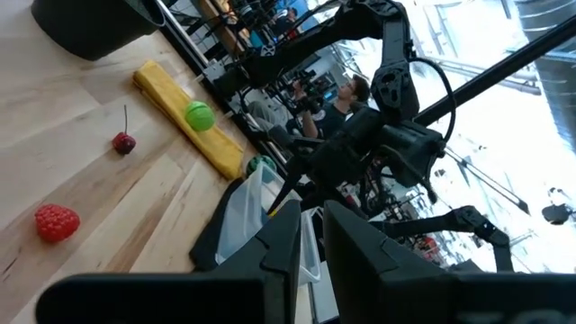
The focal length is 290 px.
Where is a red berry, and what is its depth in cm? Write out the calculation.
Location: (57, 219)
Endpoints: (57, 205), (57, 241)
Size in the image = 241 - 205 = 36 px
Physical size ~ 2.6 cm
Depth = focal length * physical size / size in the image = 290 * 2.6 / 36 = 20.9 cm
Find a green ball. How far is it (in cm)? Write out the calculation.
Location: (199, 116)
Endpoints: (188, 105), (210, 127)
Size in the image = sqrt((210 - 188)**2 + (127 - 105)**2) = 31 px
Physical size ~ 5.1 cm
Depth = focal length * physical size / size in the image = 290 * 5.1 / 31 = 47.7 cm
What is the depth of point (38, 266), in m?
0.195
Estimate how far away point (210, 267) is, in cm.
33.3
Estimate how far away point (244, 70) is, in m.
0.725
